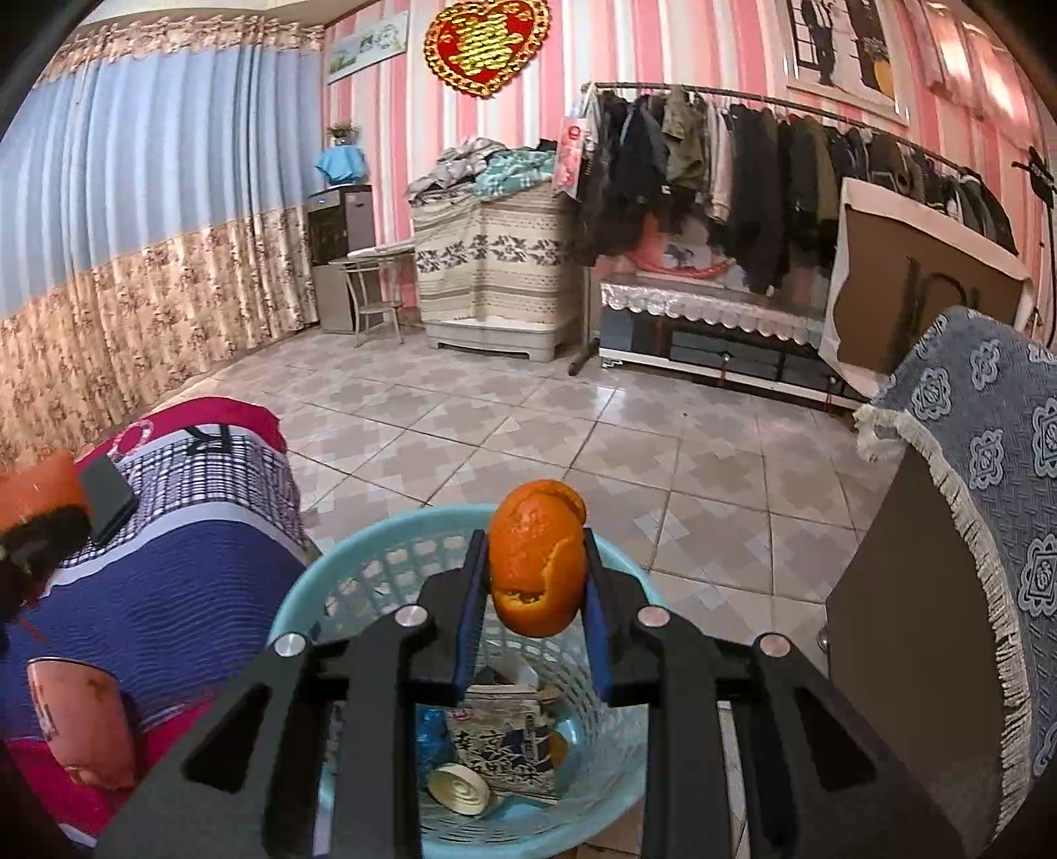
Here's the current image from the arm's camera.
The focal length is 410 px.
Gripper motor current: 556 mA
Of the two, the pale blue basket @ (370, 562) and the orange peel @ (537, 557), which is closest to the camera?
Pretty sure it's the orange peel.
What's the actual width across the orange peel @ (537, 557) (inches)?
I'd put it at 1.0 inches.
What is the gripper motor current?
556 mA
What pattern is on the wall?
The wall has vertical pink and white stripes.
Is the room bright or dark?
Bright
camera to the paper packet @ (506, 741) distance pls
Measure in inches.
About 10.9 inches.
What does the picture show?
A gripper holds an orange object above a pale blue basket in a tiled room with curtains, a clothes rack and cloth-covered furniture.
